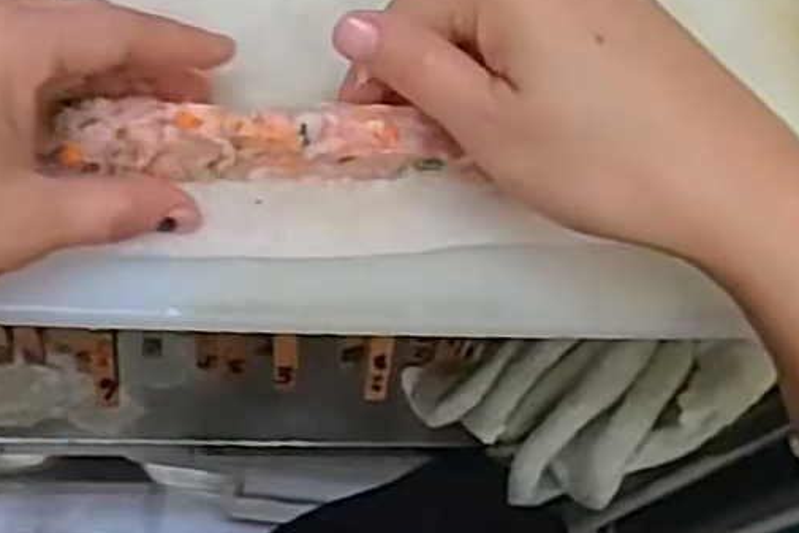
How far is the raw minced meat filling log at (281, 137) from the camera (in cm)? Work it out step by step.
Endpoints: (48, 139), (463, 153)
True size ≈ 13.2 cm
Apparent size = sqrt((463 - 48)^2 + (153 - 139)^2) = 415 px
Focal length ≈ 1010 px
Distance from the camera = focal length * true size / apparent size = 1010 * 13.2 / 415 = 32.1 cm
